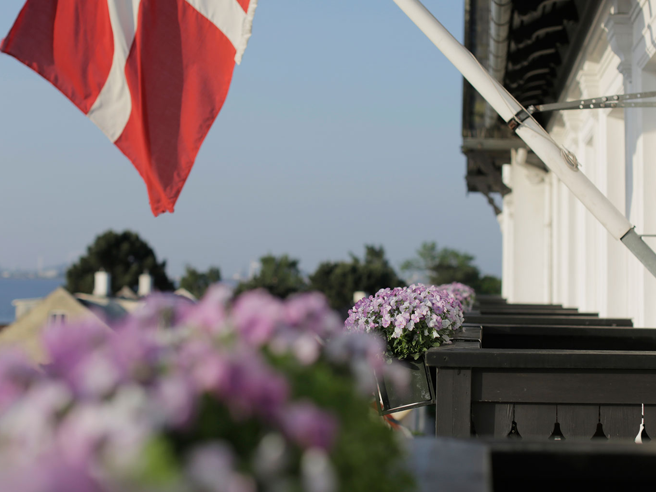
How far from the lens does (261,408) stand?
0.87 metres

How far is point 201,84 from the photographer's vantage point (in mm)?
4296

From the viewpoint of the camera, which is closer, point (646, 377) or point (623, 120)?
point (646, 377)

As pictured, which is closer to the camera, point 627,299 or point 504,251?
point 627,299

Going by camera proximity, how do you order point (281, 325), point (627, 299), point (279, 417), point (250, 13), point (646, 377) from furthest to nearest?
point (627, 299), point (250, 13), point (646, 377), point (281, 325), point (279, 417)

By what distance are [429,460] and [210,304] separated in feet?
1.80

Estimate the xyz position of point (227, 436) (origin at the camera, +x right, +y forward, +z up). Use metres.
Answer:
(-0.12, 0.88, -0.22)

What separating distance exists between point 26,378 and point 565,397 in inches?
97.4

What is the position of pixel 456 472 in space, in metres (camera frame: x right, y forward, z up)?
(0.22, 1.28, -0.39)

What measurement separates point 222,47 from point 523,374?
8.12 ft

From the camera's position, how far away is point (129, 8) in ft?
14.2

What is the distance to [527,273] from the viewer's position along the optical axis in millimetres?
13443

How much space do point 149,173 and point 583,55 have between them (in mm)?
4975

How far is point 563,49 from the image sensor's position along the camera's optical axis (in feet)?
27.4

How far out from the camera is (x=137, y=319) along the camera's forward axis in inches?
41.6

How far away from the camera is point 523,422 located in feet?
9.87

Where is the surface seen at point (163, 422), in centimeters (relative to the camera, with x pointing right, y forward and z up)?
(-17, 79, -18)

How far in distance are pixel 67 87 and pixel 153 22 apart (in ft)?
1.99

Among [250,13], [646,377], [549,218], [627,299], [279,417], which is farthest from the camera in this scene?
[549,218]

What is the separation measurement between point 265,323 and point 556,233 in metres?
10.3

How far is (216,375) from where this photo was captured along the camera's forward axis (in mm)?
851

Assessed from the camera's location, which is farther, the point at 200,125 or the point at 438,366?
the point at 200,125

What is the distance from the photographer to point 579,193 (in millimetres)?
3527
